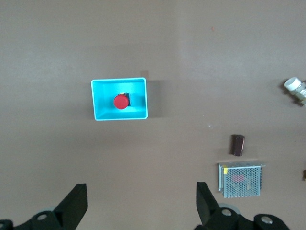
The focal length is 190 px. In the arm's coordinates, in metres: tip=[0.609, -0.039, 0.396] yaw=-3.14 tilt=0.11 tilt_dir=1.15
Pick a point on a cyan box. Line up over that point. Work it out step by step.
Cyan box: at (98, 113)
Going straight down, the gripper lands at: (157, 111)
Error right in the image ≈ -0.161 m
Error up in the image ≈ 0.007 m
Image right, in the arm's axes = (cos(yaw), sin(yaw)) = (cos(-3.14), sin(-3.14)) = (-1.000, -0.002)
Image up, in the arm's axes = (-sin(yaw), cos(yaw)) = (0.002, -1.000)
Move = error right × image right + error up × image up = -0.161 × (-1.000, -0.002) + 0.007 × (0.002, -1.000) = (0.161, -0.007) m
Goal = tip + move = (0.609, -0.039) + (0.161, -0.007) = (0.770, -0.046) m
Length of the move = √(0.161² + (-0.007)²) = 0.161 m
Lined up before moving (within 0.02 m)? 0.161 ≥ 0.02, so no
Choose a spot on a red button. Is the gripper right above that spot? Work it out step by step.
Red button: at (120, 101)
Going straight down, the gripper lands at: (157, 111)
Error right in the image ≈ -0.092 m
Error up in the image ≈ 0.041 m
Image right, in the arm's axes = (cos(yaw), sin(yaw)) = (cos(-3.14), sin(-3.14)) = (-1.000, -0.002)
Image up, in the arm's axes = (-sin(yaw), cos(yaw)) = (0.002, -1.000)
Move = error right × image right + error up × image up = -0.092 × (-1.000, -0.002) + 0.041 × (0.002, -1.000) = (0.092, -0.041) m
Goal = tip + move = (0.609, -0.039) + (0.092, -0.041) = (0.701, -0.080) m
Length of the move = √(0.092² + (-0.041)²) = 0.101 m
Lined up (within 0.02 m)? 0.101 ≥ 0.02, so no
